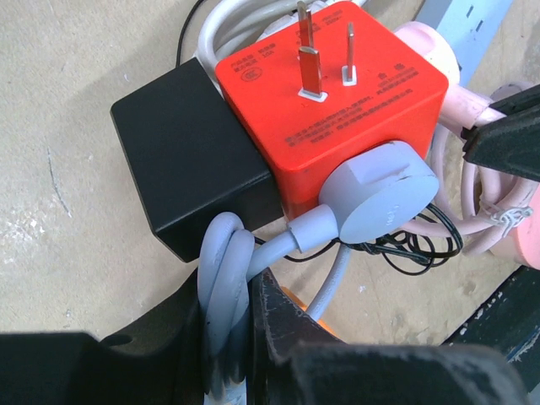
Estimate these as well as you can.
Input: Checking: how far is the spot at pixel x=411, y=77 from my camera right now?
Output: 112 mm
Input: Checking: how far is the spot at pixel x=279, y=143 from my camera right now?
Output: 109 mm
Input: Checking: how far is the spot at pixel x=18, y=279 from my camera right now?
Output: 177 mm
